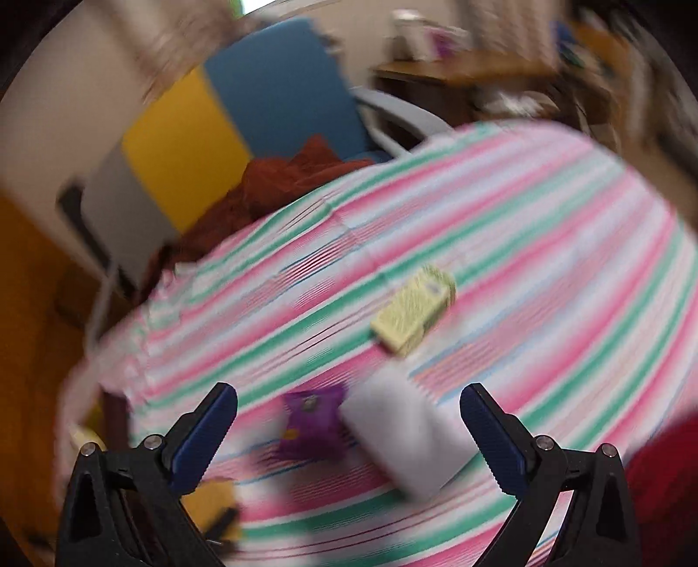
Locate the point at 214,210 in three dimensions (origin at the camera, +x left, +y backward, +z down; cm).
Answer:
(42.5, -74.5, -30.6)

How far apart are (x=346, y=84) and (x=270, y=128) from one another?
0.270 m

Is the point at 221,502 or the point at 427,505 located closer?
the point at 427,505

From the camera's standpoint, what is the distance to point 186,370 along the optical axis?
0.959ft

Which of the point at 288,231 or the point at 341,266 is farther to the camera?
the point at 288,231

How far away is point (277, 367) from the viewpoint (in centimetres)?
25.0

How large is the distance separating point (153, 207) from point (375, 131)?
2.700 feet

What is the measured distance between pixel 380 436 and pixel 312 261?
20.3 cm

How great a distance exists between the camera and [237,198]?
639mm

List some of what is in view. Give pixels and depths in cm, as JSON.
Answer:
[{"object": "purple packet", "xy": [312, 412], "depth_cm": 18.9}, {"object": "green box", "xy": [412, 315], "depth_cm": 19.5}, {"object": "white block", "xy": [405, 432], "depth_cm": 16.3}]

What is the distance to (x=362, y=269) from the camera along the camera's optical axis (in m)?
0.270

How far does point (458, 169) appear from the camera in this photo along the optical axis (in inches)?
11.57

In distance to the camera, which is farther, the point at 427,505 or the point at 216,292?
the point at 216,292

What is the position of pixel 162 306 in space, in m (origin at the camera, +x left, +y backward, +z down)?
(0.315, -0.379, 0.001)

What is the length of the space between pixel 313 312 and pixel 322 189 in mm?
189

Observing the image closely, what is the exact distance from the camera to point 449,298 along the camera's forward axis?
202 mm

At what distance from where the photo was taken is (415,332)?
19.2 centimetres

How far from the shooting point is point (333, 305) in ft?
0.858
